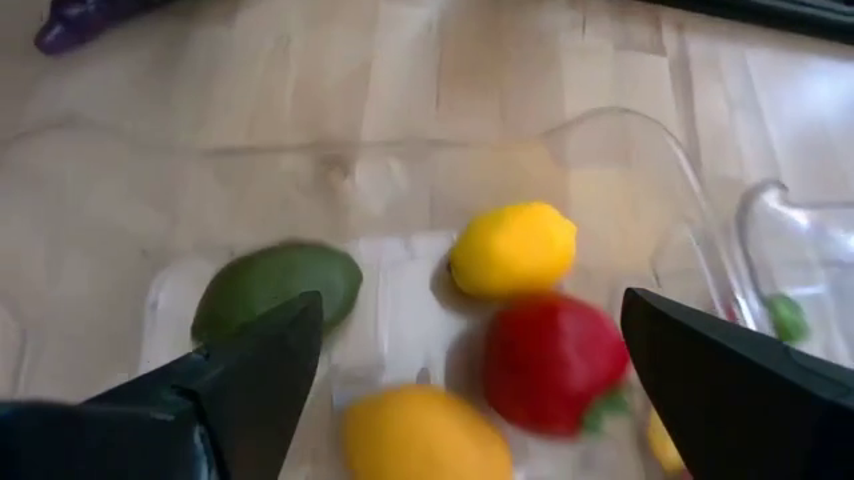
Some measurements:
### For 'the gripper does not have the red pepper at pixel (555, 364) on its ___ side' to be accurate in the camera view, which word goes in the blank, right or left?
Left

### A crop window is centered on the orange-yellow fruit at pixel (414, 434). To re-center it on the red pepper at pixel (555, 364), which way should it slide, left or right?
Right

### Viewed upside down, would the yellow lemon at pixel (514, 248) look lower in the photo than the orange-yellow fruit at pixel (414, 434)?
Yes

